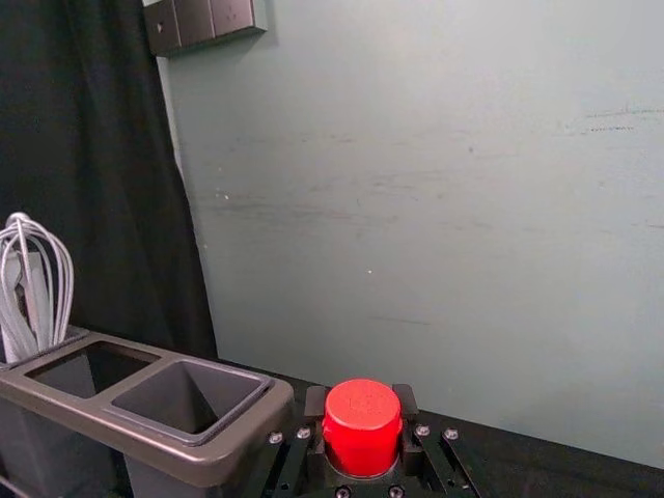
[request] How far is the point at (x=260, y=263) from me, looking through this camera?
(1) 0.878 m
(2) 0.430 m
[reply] 1
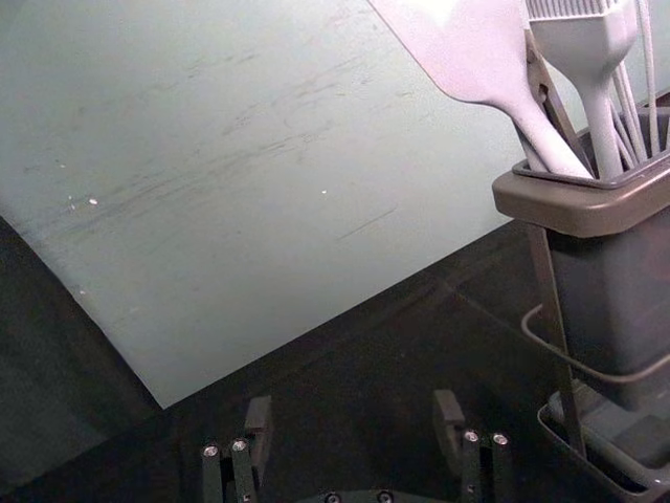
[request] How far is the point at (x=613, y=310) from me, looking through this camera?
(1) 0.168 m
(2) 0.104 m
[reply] 1
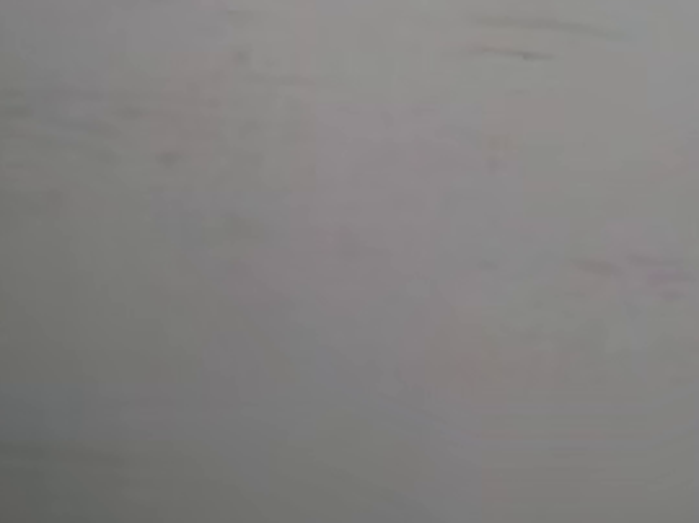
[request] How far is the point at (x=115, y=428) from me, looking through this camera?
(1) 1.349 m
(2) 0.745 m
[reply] 2
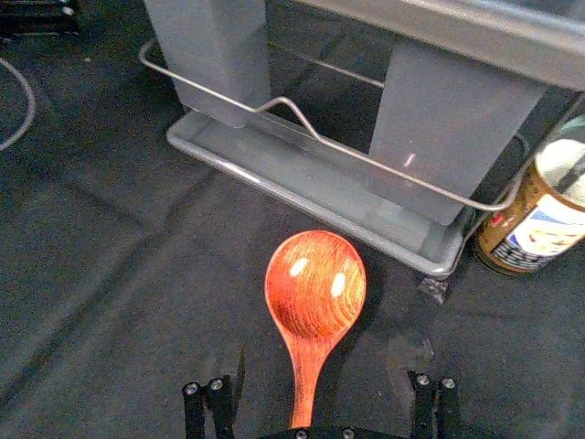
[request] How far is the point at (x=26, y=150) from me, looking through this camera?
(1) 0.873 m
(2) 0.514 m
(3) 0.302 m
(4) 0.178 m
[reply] 3
